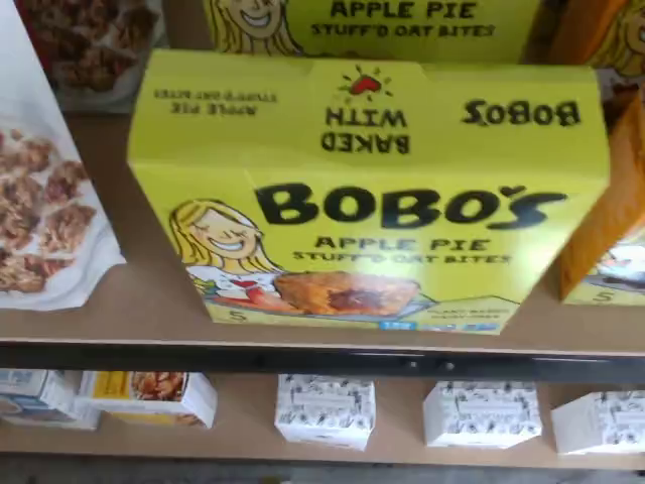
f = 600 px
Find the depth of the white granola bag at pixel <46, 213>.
approx. 0.280 meters
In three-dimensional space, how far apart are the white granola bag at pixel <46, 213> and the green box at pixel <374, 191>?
approx. 0.164 meters
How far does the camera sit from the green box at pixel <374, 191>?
approx. 0.201 meters
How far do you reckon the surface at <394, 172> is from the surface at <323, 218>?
approx. 0.035 meters
